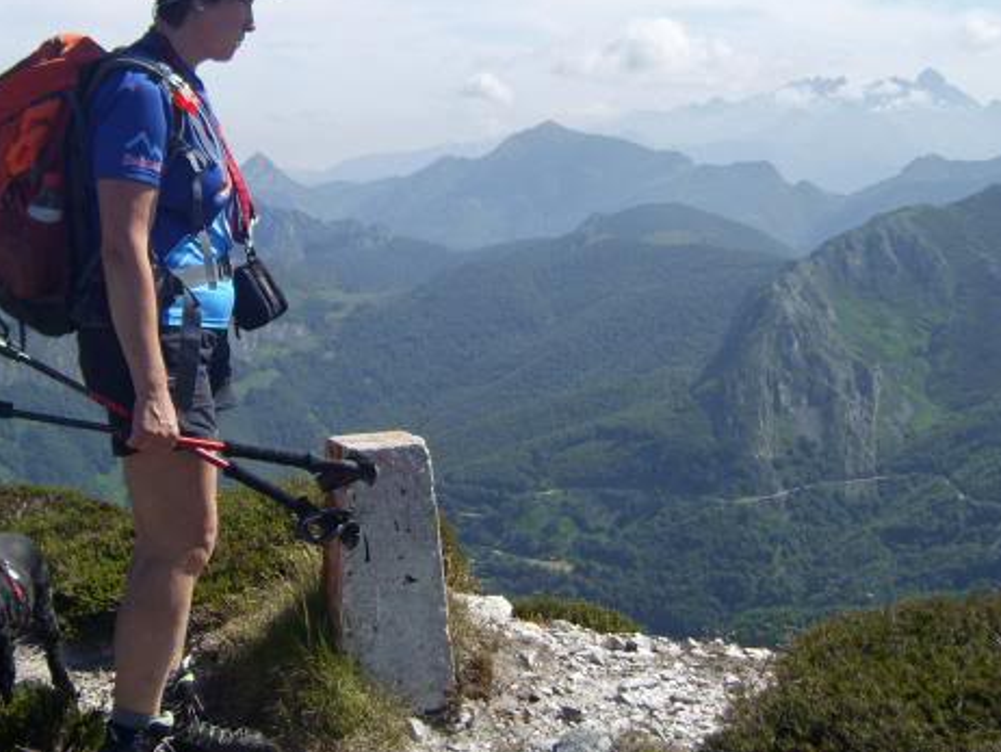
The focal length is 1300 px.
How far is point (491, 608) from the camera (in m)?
8.133
